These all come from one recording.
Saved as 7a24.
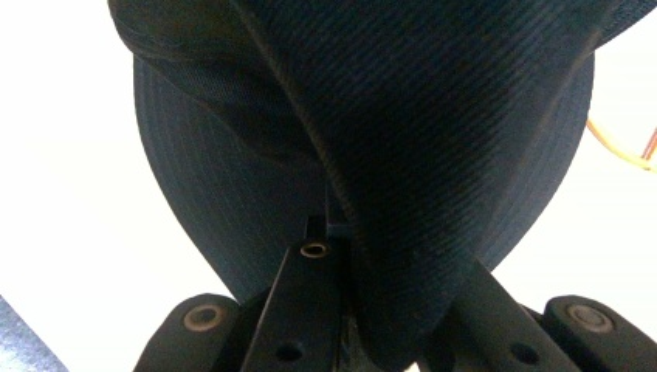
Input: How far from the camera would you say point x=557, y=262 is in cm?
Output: 21.8 cm
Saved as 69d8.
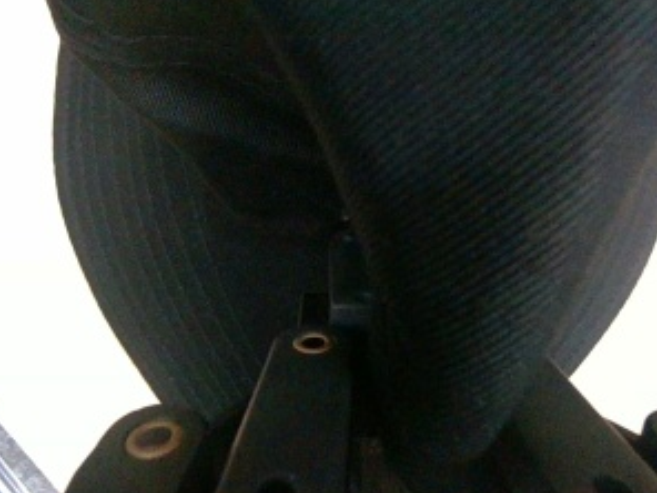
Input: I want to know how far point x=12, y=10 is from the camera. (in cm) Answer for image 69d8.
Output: 23.5 cm
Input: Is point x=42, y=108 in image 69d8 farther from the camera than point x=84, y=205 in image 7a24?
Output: yes
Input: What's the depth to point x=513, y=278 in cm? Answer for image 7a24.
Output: 22.0 cm
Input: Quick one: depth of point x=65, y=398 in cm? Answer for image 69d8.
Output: 25.1 cm
